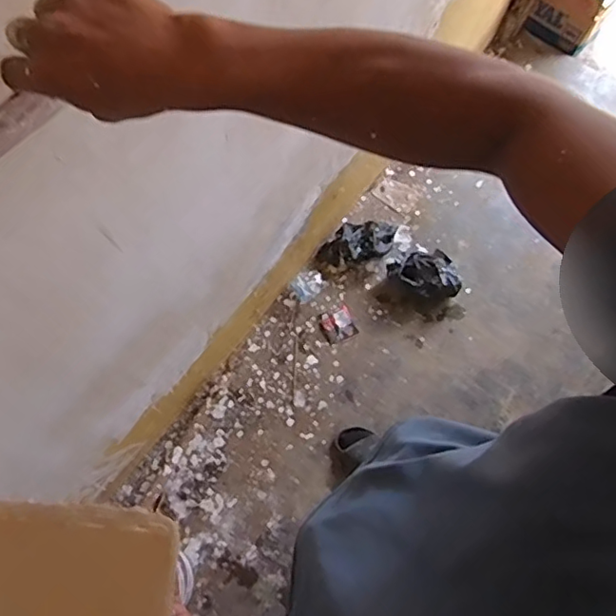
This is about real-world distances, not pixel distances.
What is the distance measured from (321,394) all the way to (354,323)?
8.12 inches

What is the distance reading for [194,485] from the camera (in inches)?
53.92

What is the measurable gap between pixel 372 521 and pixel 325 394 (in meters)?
0.974

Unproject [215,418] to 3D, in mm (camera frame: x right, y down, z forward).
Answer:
(-230, 275, 1421)

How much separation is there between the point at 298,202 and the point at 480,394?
688 mm

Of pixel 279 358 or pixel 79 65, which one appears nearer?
pixel 79 65

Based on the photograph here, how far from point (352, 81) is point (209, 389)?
1149 millimetres

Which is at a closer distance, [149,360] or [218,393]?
[149,360]

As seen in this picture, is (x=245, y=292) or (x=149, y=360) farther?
(x=245, y=292)

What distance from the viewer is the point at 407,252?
1576 millimetres

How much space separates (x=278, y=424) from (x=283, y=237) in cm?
47.4

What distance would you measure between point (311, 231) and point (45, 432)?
826 mm

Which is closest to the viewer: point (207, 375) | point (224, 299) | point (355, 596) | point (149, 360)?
point (355, 596)

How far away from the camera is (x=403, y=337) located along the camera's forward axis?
152.6 centimetres

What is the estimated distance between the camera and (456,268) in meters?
1.593

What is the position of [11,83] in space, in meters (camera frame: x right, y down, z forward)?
(-0.197, -0.149, 0.381)

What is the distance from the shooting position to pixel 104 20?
348mm

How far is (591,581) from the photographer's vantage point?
23.5 centimetres

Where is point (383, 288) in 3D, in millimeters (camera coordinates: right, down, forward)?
(205, -53, 1557)

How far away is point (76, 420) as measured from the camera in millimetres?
920

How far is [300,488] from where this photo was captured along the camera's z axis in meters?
1.385

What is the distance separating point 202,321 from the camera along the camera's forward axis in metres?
1.174

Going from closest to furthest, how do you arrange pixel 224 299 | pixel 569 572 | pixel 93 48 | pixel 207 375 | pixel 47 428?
1. pixel 569 572
2. pixel 93 48
3. pixel 47 428
4. pixel 224 299
5. pixel 207 375
